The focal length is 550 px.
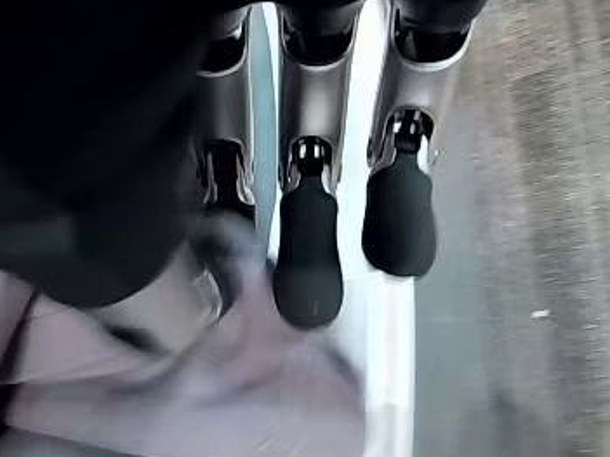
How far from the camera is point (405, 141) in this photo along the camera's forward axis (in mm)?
132

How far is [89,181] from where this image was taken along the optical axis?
6.3 centimetres

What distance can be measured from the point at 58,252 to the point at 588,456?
1.227 feet

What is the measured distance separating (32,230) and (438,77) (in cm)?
9.4

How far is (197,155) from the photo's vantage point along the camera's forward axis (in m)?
0.13

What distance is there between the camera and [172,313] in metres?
0.11

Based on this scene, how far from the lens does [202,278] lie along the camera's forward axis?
4.49 inches

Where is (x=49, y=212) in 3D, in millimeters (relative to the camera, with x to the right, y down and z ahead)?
(-30, -2, 62)

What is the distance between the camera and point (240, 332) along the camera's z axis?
128mm

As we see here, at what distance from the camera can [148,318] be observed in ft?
0.34

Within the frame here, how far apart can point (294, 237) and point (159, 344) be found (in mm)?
44

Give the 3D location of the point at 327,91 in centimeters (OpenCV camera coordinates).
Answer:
(0.4, -3.0, 12.9)

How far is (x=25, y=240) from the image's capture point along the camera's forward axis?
0.06m

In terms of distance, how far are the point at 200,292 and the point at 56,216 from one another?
53 mm

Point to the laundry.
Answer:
(195,379)
